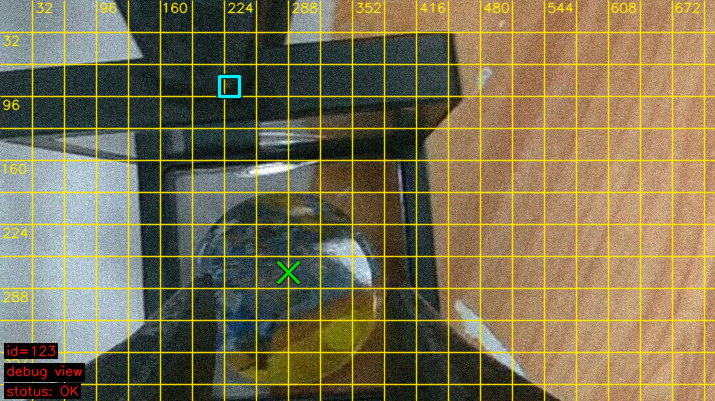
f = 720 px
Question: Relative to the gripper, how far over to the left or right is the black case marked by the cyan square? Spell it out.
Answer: Left: one centimetre

